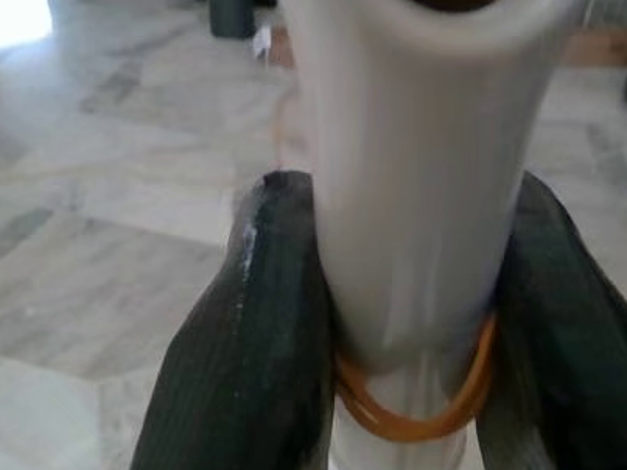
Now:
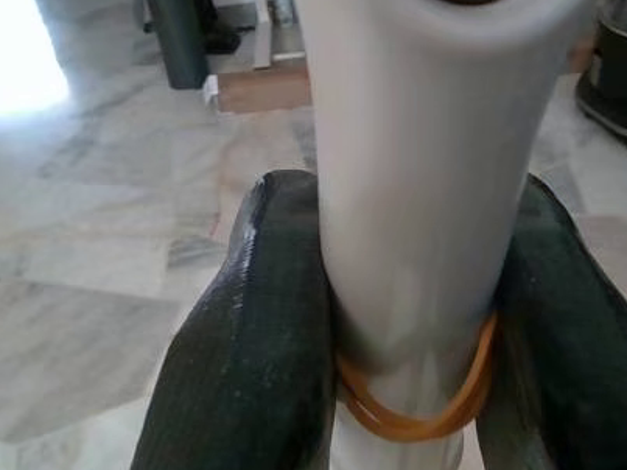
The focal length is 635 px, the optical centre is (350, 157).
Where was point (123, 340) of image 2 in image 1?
[196, 285]
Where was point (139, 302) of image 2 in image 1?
[208, 249]
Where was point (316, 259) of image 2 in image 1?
on the gripper
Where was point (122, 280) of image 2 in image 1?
[187, 226]
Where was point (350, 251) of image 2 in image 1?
moved
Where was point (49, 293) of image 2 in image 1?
[110, 231]
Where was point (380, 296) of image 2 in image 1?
moved
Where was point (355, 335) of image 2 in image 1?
on the gripper
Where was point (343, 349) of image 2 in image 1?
on the gripper
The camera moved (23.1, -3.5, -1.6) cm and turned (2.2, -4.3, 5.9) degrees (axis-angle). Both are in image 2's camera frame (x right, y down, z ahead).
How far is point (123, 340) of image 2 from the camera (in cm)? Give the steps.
Same point in image 1: (196, 285)
Lens distortion: small
Without the rotation = (196, 285) rotated by (-2.2, 4.3, -5.9) degrees = (259, 321)
Shift in x = 259 - 123 = 136 px
Pixels from centre = 259 - 350 = -91 px
Depth = (focal length * move right - pixels from centre * move ahead) / shift = (635 * 23.1 - (-91) * (-1.6)) / 136 = (14668.5 - 145.6) / 136 = 14522.9 / 136 = 106.8 cm
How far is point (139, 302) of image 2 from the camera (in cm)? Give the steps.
Same point in image 1: (208, 249)
Lens distortion: small
Without the rotation = (208, 249) rotated by (-2.2, 4.3, -5.9) degrees = (268, 284)
Shift in x = 268 - 139 = 129 px
Pixels from centre = 268 - 350 = -82 px
Depth = (focal length * move right - pixels from centre * move ahead) / shift = (635 * 23.1 - (-82) * (-1.6)) / 129 = (14668.5 - 131.2) / 129 = 14537.3 / 129 = 112.7 cm
